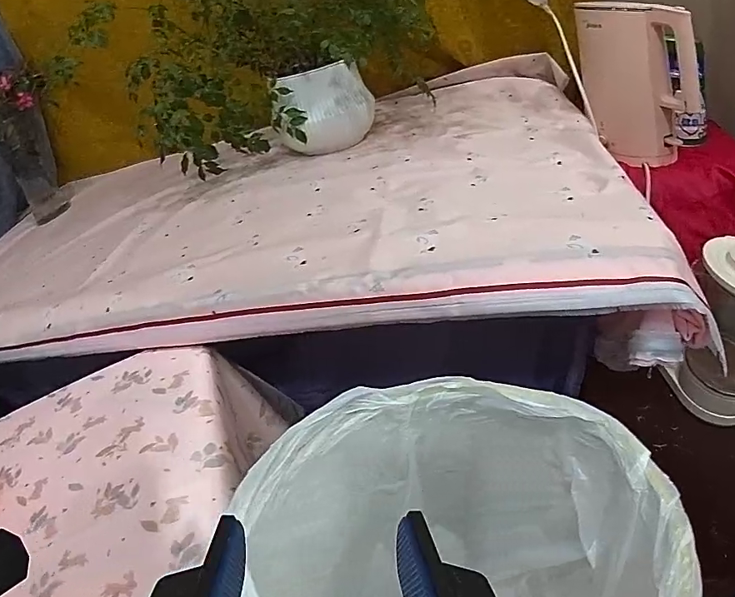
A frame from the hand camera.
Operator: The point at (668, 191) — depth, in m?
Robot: 0.632 metres
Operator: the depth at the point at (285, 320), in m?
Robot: 0.449 metres
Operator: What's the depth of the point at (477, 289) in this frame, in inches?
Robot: 15.8 inches
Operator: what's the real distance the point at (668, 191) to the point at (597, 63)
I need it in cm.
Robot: 20.2 centimetres
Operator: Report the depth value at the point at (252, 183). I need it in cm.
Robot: 75.0 centimetres
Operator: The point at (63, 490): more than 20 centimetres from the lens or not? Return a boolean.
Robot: true
